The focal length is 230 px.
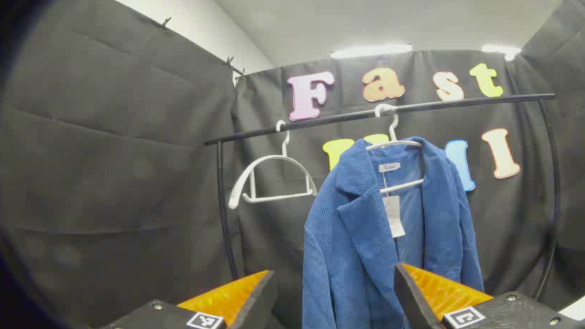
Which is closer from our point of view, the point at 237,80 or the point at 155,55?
the point at 155,55

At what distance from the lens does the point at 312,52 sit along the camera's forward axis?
287.1cm

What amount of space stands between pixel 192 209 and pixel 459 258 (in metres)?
1.044

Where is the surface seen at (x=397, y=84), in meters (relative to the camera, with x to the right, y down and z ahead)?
(0.581, -0.515, 1.112)

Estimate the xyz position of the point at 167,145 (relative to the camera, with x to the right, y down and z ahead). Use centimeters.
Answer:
(-60.0, -9.3, 96.4)

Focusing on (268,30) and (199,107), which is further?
(268,30)

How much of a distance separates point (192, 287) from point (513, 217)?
5.022 feet

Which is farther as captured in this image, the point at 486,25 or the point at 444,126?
the point at 486,25

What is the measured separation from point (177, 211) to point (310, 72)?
1.207 m

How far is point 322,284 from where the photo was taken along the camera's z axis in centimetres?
33.4

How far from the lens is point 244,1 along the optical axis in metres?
1.961

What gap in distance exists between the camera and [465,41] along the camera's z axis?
1.781m

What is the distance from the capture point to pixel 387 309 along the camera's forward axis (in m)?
0.328

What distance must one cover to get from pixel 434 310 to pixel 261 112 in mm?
1416

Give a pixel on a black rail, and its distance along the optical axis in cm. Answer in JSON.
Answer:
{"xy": [372, 113], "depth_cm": 48.3}

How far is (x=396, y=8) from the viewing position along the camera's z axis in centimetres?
174.6

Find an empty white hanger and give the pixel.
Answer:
[271, 177]

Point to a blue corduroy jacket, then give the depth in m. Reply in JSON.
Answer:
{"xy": [368, 259], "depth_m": 0.342}

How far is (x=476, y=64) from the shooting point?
0.886 m

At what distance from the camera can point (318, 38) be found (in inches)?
100.46
